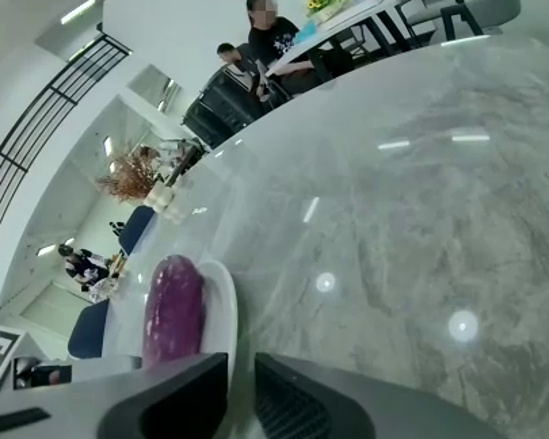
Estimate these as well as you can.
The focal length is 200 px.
the point at x=362, y=130 z distance from camera ... 0.185m.
the point at x=349, y=195-to-point at x=327, y=110 depth gap ... 0.112m.
the point at x=216, y=247 camera depth ... 0.236m.
range to the point at x=382, y=331 ... 0.081m.
the point at x=420, y=217 camera range ... 0.103m.
